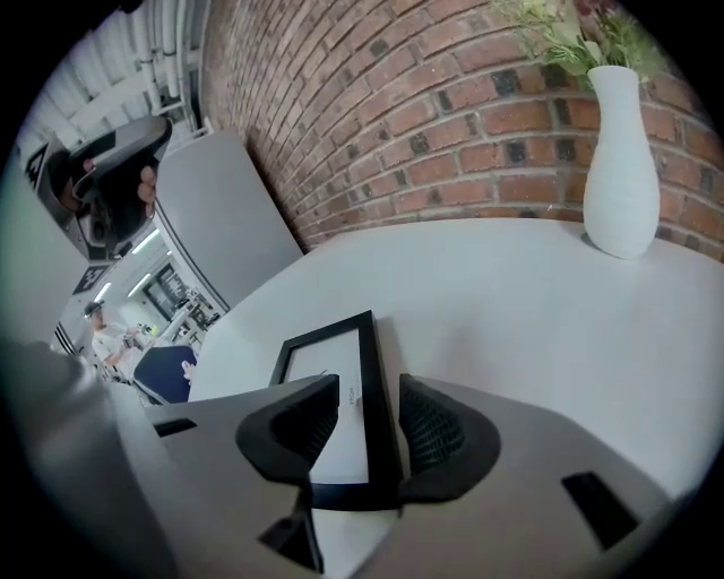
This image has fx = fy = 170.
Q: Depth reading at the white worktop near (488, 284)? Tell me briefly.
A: It's about 16.4 cm away.
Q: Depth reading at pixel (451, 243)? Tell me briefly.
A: It's about 26.1 cm away.
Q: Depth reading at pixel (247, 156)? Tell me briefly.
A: It's about 65.6 cm away.
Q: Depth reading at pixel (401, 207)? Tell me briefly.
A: It's about 42.8 cm away.
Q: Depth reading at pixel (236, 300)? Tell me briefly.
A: It's about 78.4 cm away.
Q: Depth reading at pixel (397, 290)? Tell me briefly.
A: It's about 22.6 cm away.
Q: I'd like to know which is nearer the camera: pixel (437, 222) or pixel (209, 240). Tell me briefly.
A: Pixel (437, 222) is nearer the lens.
